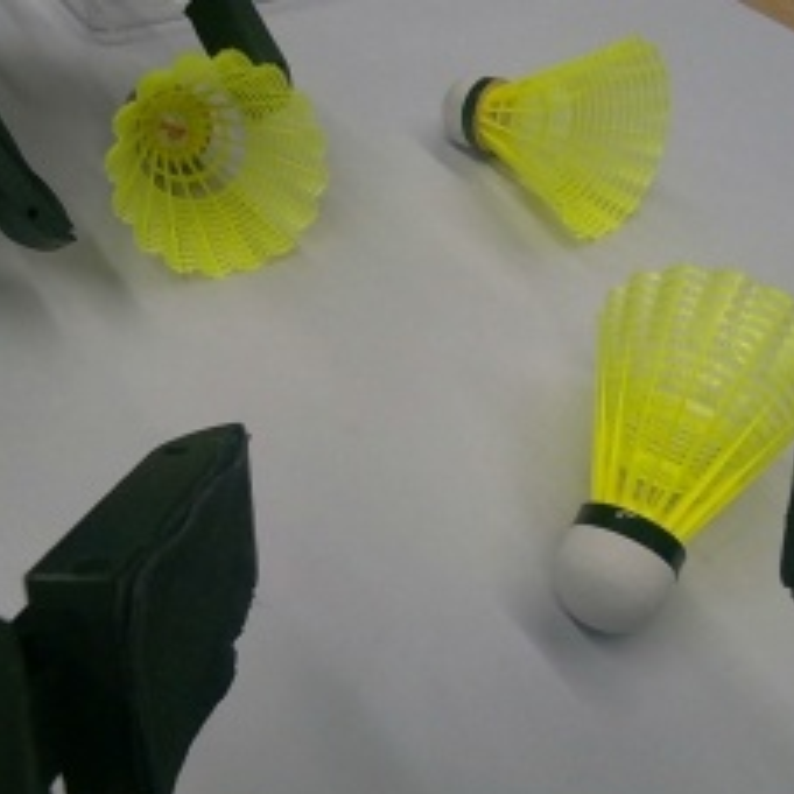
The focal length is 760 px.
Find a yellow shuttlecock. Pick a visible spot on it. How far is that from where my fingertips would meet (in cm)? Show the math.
Where the fingertips would meet: at (512, 478), depth ≈ 11.2 cm
Yellow shuttlecock: at (215, 162), depth ≈ 23.3 cm
Forward = object depth - fingertip depth = 23.3 - 11.2 = 12.1 cm
Right of the fingertips ≈ -8.2 cm
Down from the fingertips ≈ -8.8 cm
Straight-line distance = sqrt(forward^2 + right^2 + down^2) = sqrt(12.1^2 + (-8.2)^2 + (-8.8)^2) = 17.1 cm
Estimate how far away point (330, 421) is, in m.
0.208
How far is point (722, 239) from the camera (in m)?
0.284
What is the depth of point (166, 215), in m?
0.225
